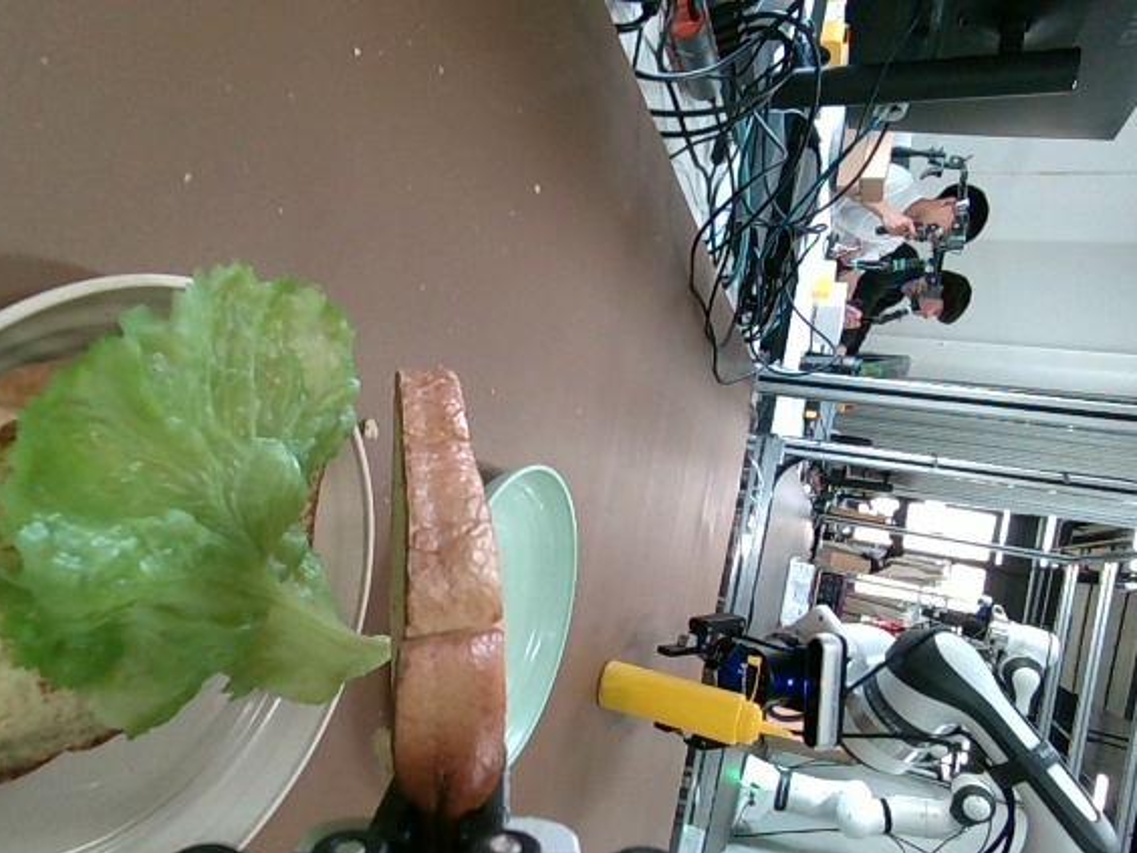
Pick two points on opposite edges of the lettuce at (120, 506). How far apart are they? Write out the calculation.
True size: about 7.3 cm
Endpoints: (1, 519), (309, 486)
Size in the image = sqrt((309 - 1)^2 + (519 - 486)^2) = 310 px
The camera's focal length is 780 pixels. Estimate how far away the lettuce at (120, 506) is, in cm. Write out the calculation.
Depth = focal length * true size / size in the image = 780 * 7.3 / 310 = 18.4 cm
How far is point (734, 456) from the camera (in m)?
1.308
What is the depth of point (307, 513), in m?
0.298
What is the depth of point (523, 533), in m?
0.515
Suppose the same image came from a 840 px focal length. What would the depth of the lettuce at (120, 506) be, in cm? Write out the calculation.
Depth = focal length * true size / size in the image = 840 * 7.3 / 310 = 19.8 cm
